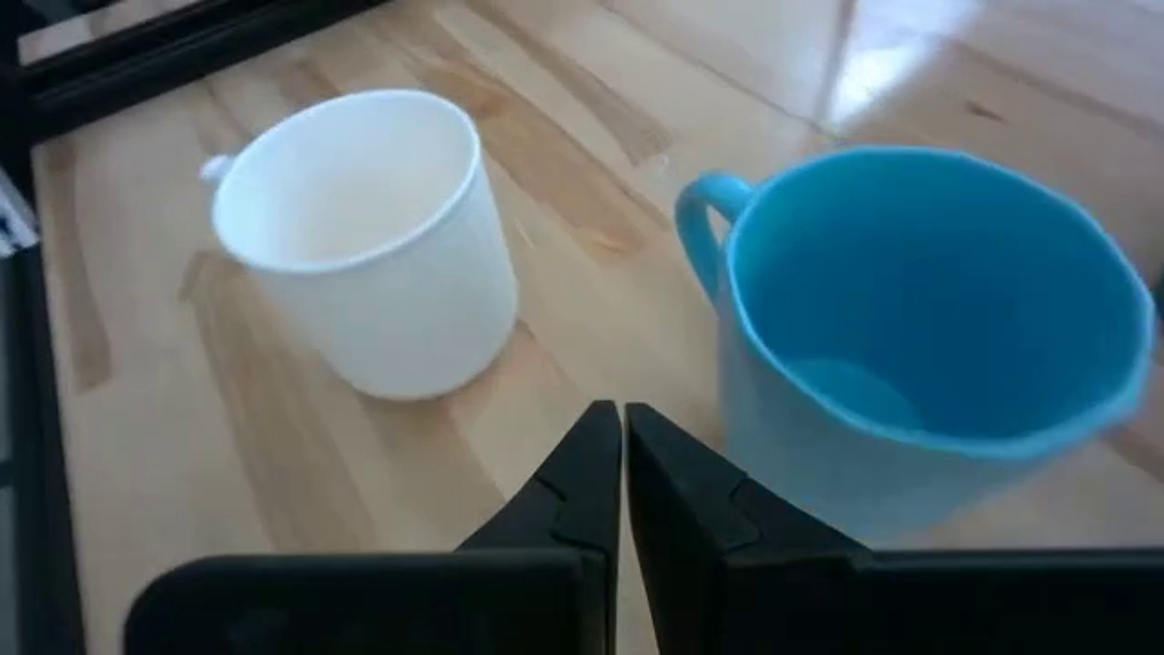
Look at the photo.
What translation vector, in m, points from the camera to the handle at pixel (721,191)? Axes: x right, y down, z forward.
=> 0.041, -0.038, 0.171
